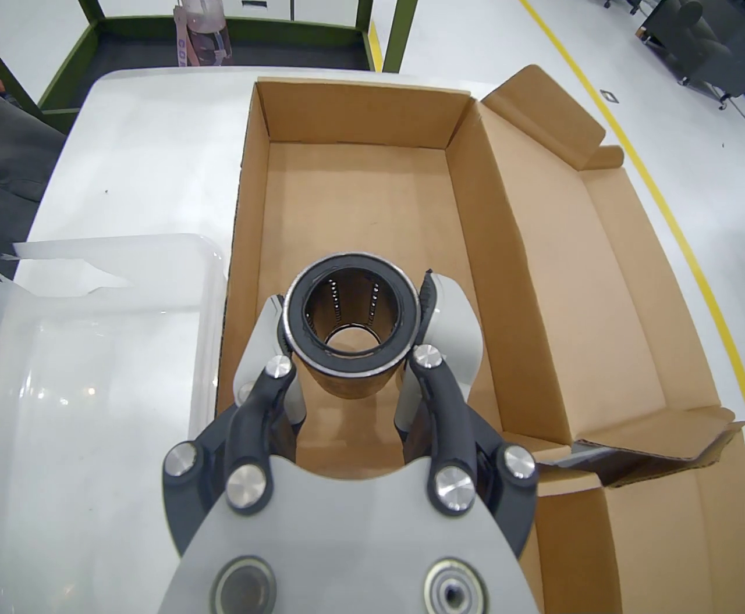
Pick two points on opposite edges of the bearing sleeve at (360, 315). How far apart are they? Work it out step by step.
Actual size ≈ 5.1 cm
Opposite edges: (302, 361), (408, 278)
Apparent size = √((408 - 302)² + (361 - 278)²) = 135 px
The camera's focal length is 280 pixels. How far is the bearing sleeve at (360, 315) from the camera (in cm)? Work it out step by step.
Depth = focal length · actual size / apparent size = 280 · 5.1 / 135 = 10.6 cm
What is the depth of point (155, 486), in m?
0.191
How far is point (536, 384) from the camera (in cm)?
19.2
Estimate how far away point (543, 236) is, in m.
0.232
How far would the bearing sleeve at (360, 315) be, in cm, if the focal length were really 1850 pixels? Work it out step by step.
Depth = focal length · actual size / apparent size = 1850 · 5.1 / 135 = 69.9 cm
